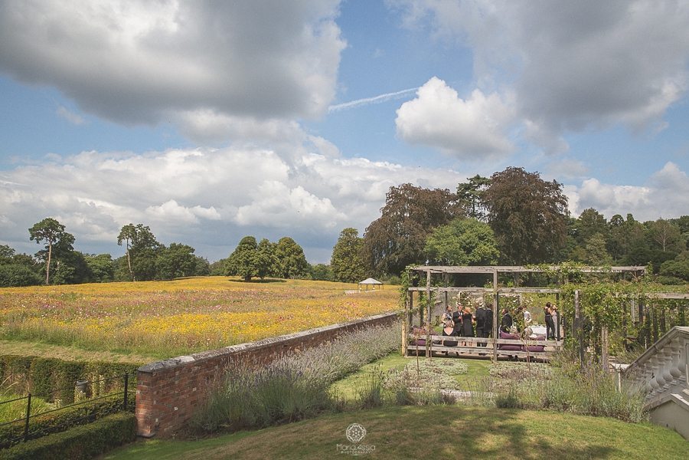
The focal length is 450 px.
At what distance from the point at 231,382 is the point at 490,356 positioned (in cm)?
837

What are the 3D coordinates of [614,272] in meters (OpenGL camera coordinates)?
(7.99, -1.26, -13.28)

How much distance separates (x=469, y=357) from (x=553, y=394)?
7201 millimetres

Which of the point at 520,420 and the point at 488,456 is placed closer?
the point at 488,456

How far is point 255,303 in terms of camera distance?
25.5 meters

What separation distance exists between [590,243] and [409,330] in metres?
56.1

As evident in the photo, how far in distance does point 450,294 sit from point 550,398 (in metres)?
26.7

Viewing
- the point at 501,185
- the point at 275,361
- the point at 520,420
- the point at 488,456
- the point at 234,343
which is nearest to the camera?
the point at 488,456

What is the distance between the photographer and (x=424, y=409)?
616cm

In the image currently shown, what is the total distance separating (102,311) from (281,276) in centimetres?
6045

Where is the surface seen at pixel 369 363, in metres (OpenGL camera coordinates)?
(0.69, -3.70, -12.50)

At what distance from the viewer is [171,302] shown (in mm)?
24984

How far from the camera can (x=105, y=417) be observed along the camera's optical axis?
733cm

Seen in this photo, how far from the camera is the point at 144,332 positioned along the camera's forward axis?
524 inches

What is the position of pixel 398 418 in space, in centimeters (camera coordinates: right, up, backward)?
(69, -240, -573)

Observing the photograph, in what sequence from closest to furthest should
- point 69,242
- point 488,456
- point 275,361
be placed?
point 488,456 → point 275,361 → point 69,242

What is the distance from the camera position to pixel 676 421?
5574 mm

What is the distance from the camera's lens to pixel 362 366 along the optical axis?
11.6 metres

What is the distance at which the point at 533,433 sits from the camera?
502 centimetres

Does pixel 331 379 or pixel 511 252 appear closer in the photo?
pixel 331 379

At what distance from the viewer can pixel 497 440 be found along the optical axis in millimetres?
4789

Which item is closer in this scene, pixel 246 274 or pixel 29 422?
pixel 29 422

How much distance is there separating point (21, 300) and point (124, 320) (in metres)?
12.2
